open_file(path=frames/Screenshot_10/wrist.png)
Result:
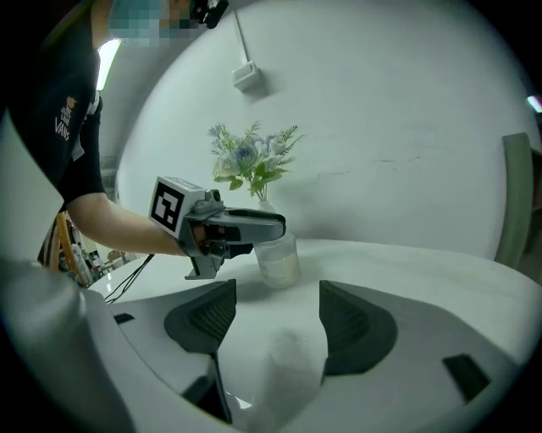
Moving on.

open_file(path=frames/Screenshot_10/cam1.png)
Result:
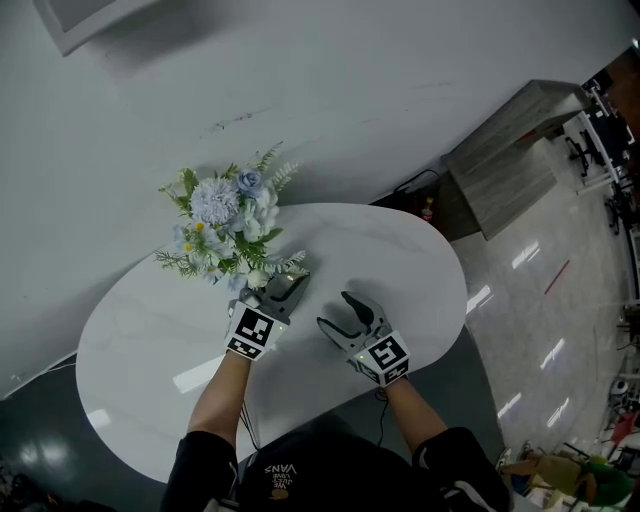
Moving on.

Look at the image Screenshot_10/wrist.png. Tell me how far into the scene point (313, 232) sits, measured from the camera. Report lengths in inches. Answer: 15.0 inches
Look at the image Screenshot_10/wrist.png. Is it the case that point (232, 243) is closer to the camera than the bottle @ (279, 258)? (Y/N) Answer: Y
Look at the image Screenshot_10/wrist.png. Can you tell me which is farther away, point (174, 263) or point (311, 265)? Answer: point (174, 263)
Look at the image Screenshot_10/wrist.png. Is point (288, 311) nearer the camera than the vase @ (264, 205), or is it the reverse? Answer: point (288, 311)
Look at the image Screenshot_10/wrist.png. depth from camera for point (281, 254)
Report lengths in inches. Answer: 7.3 inches
